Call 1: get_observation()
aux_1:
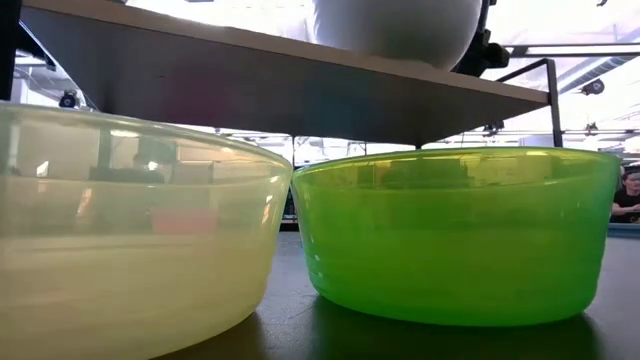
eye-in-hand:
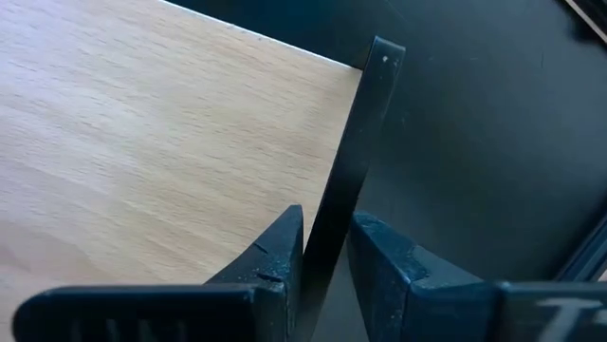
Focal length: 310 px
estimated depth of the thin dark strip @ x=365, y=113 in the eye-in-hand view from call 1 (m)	0.09
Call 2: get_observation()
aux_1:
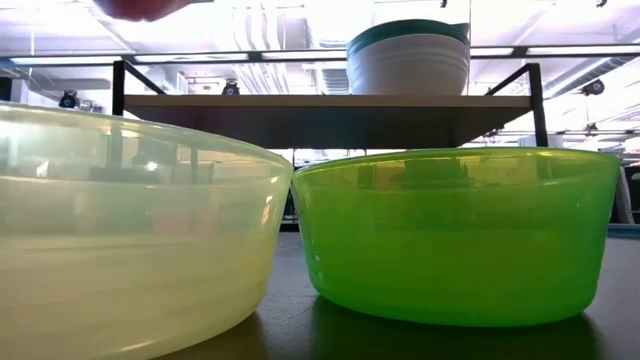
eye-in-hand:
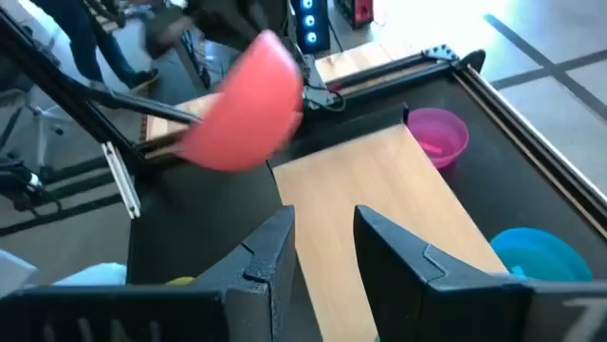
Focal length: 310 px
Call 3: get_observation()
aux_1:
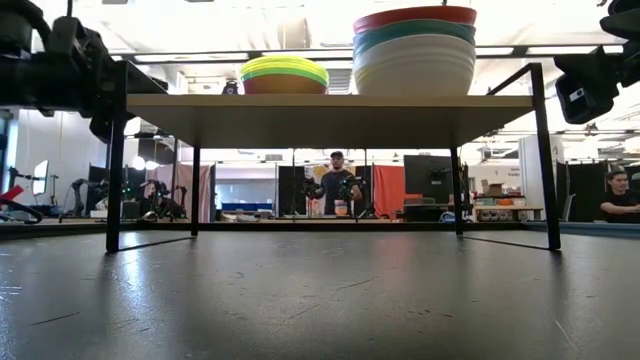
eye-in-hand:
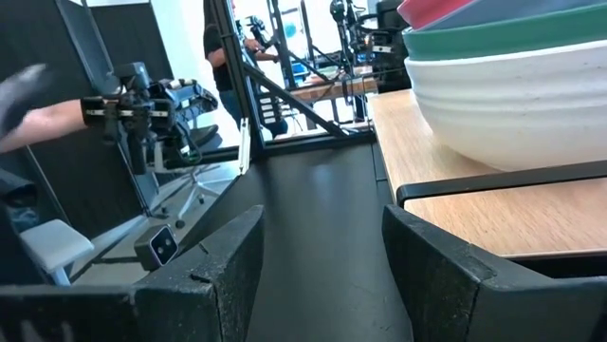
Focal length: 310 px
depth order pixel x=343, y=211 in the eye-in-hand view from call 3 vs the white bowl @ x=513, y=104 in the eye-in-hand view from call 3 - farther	pixel x=343, y=211 in the eye-in-hand view from call 3
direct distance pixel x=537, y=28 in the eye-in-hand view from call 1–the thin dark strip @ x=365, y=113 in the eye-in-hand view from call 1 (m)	0.32
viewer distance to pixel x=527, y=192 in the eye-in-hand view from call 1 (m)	0.31
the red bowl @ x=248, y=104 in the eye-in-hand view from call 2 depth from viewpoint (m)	0.25
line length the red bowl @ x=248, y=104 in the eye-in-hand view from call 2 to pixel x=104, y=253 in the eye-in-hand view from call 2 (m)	1.76
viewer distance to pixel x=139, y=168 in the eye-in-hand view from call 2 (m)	0.69
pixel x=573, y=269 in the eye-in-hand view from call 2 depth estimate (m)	0.40
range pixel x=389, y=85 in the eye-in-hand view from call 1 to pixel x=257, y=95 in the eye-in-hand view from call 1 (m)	0.06
